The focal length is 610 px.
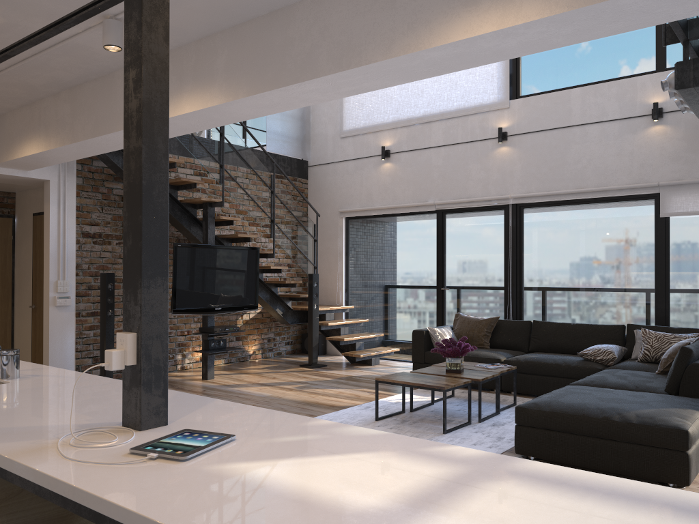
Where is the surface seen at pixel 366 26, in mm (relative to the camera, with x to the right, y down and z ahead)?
(86, -1211, 2998)

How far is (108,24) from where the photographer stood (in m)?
3.44

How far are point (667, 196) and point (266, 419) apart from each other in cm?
568

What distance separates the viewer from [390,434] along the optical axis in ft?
5.88

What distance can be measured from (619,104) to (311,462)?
20.6 ft

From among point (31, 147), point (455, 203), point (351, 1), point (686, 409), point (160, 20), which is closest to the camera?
point (160, 20)

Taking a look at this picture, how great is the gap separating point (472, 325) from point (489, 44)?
4.51 metres

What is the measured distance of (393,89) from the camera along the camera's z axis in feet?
27.4

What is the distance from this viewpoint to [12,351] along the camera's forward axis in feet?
8.97

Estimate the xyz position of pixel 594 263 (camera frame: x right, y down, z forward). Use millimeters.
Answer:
(2736, -85, 6768)

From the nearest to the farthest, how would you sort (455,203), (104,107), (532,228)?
(104,107) < (532,228) < (455,203)

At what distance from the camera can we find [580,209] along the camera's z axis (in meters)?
6.87

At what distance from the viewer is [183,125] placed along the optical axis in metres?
4.22

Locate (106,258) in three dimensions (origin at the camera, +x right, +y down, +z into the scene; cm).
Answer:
(-269, -15, 672)

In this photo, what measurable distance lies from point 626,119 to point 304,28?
457 cm

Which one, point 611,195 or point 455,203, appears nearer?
point 611,195

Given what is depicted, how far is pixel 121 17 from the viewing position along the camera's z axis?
345 cm

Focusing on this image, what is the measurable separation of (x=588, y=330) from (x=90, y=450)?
5.60m

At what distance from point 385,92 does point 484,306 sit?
328cm

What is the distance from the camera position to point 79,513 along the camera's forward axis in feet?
4.44

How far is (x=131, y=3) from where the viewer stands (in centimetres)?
187

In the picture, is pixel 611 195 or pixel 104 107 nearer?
pixel 104 107

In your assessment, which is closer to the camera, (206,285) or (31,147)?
(31,147)
